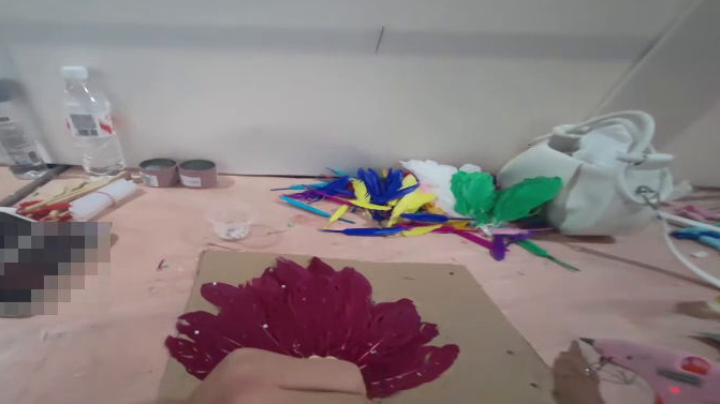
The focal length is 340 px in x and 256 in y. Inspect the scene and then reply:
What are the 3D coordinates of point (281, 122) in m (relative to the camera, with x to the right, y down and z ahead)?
(-0.142, -0.189, 0.622)

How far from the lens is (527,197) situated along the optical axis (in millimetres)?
569

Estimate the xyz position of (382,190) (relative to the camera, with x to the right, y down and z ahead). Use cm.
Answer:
(3.1, -2.2, 60.0)

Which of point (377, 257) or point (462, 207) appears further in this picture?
point (462, 207)

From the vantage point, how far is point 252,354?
0.155 meters

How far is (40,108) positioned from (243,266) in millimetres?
491

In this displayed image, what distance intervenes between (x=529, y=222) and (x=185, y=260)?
505 millimetres

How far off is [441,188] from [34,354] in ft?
1.941

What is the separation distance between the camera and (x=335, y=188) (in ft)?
2.003

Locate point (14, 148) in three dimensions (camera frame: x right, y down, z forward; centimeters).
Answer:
(-55.6, -12.6, 44.5)

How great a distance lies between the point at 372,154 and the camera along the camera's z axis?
2.223ft

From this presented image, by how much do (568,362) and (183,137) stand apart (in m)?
0.634

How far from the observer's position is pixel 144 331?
256 millimetres

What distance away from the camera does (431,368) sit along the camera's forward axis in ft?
0.966

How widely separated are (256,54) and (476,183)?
18.10 inches

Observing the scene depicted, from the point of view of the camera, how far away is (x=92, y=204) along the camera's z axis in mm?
414

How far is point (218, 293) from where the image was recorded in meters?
0.318

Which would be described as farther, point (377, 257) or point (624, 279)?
point (624, 279)

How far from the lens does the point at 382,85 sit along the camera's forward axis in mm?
689

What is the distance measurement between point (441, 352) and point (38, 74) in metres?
0.717
